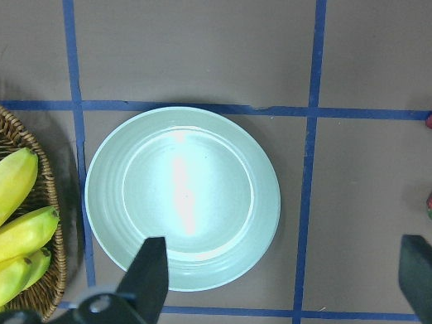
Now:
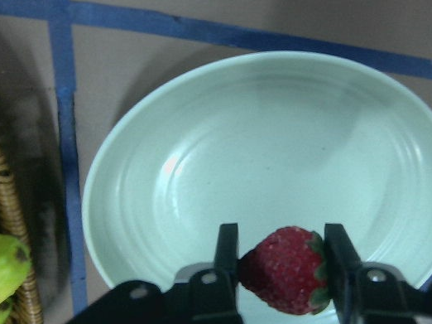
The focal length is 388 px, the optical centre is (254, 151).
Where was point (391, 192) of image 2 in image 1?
[249, 179]
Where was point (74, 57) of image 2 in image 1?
[83, 125]
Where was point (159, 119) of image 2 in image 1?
[119, 146]
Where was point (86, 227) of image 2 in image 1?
[87, 205]
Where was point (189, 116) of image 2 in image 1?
[133, 144]
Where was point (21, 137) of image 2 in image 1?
[60, 168]
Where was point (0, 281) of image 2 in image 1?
[44, 224]
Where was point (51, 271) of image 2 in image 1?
[75, 251]
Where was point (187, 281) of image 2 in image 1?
on the gripper
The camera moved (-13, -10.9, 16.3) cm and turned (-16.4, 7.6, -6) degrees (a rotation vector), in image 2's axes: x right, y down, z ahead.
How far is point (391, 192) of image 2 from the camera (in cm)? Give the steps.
Match in image 1: (249, 179)
Lens distortion: small
Without the rotation = (249, 179) rotated by (16.4, -7.6, 6) degrees = (199, 63)
Parallax in x = 199 − 391 = -192 px
Pixels from centre = 199 − 254 = -55 px
Depth = (focal length × move right − pixels from centre × move ahead) / parallax = (388 × (-13) − (-55) × 16.3) / (-192) = (-5044 − (-896.5)) / (-192) = -4147.5 / (-192) = 21.6 cm
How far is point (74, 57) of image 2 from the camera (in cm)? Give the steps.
Match in image 1: (83, 125)
Lens distortion: small
Without the rotation = (83, 125) rotated by (16.4, -7.6, 6) degrees = (12, -23)
Parallax in y = -23 − 57 = -80 px
Pixels from centre = -23 − 151 = -174 px
Depth = (focal length × move down − pixels from centre × move ahead) / parallax = (388 × (-10.9) − (-174) × 16.3) / (-80) = (-4229.2 − (-2836.2)) / (-80) = -1393 / (-80) = 17.4 cm
